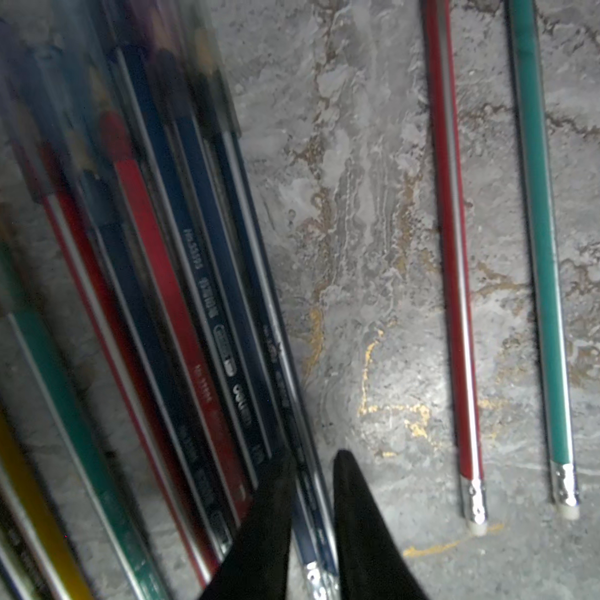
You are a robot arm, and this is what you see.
Measured left/right from the fingertips, the bare red pencil at (x=438, y=19) sits 0.04 metres right.
To be aimed dead at the bare red pencil at (x=438, y=19), I should move in my camera view up.
The bare red pencil at (x=438, y=19) lies ahead of the gripper tips, along the gripper axis, by 0.07 metres.
